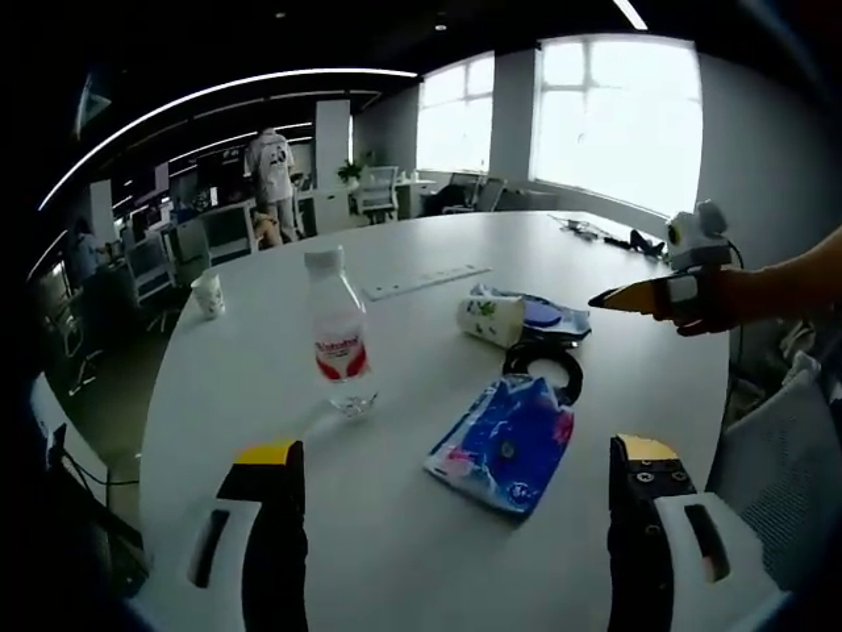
Q: Take the paper cup at (x=492, y=319) as the reference point: in the frame, is the blue tissue pack at (x=501, y=453) up or down from it?
A: Down
Q: Is the paper cup at (x=492, y=319) narrow enough relative to a 0.03 metres gripper opening? Answer yes or no.
A: No
Q: Is the blue tissue pack at (x=501, y=453) closer to the camera than the paper cup at (x=492, y=319)? Answer closer if so, farther if not.
A: Closer
